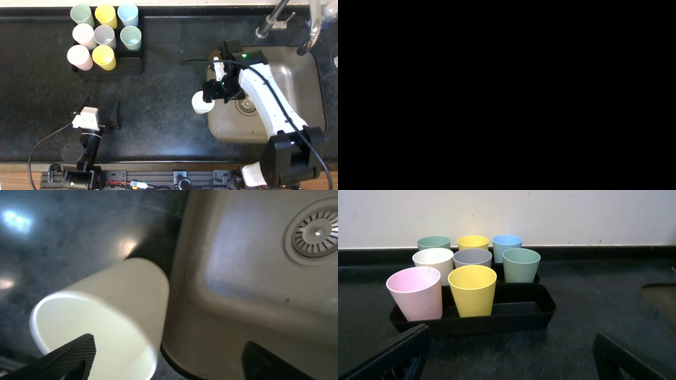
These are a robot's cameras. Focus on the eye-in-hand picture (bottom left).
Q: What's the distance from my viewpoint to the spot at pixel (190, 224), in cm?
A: 14cm.
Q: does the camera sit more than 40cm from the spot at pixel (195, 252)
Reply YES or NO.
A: NO.
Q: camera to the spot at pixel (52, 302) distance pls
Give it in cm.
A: 8cm.
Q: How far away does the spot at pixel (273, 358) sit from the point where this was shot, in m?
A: 0.07m.
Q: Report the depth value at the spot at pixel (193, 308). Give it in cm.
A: 18cm.
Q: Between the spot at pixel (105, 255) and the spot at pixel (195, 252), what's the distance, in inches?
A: 3in.
